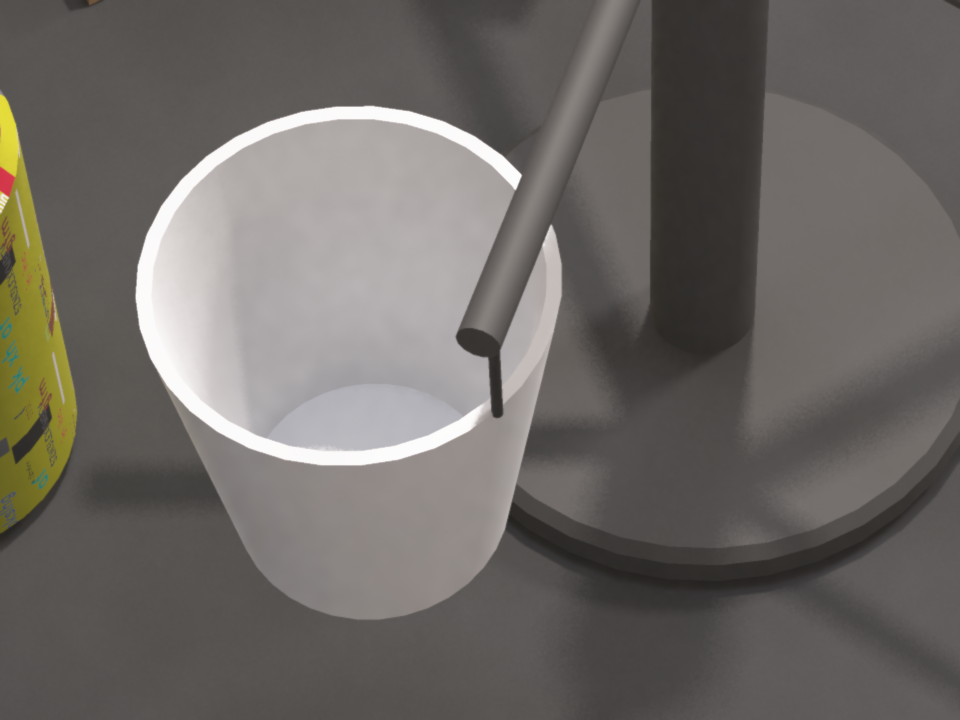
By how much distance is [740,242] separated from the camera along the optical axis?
0.998 m

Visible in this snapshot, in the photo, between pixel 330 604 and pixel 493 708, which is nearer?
pixel 330 604

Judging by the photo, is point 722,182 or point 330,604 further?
point 722,182

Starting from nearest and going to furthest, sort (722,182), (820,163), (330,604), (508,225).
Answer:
(508,225), (330,604), (722,182), (820,163)

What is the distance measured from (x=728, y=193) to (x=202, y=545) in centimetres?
16.0

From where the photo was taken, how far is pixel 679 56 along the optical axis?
36.68 inches

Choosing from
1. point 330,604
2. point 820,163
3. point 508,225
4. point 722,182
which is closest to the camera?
point 508,225

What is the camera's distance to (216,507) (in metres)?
1.033

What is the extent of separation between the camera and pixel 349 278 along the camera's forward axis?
887 millimetres

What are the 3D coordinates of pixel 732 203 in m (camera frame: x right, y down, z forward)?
(0.059, -0.037, 0.981)

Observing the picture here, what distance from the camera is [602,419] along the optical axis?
3.367ft

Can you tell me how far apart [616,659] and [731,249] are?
0.336ft

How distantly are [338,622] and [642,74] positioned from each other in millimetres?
178

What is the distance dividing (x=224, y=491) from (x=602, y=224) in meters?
0.226

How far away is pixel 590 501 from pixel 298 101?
150 mm

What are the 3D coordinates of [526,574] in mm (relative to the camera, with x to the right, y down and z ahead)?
(11, 52, 1020)

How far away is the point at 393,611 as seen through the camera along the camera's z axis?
88.5cm

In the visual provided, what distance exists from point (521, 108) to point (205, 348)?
0.243 meters

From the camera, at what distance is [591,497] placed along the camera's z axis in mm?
1015

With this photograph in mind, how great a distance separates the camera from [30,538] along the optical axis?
3.379ft

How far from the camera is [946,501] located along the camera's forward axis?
1.027 metres

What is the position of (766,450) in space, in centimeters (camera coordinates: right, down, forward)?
(7.0, 2.2, 102.0)
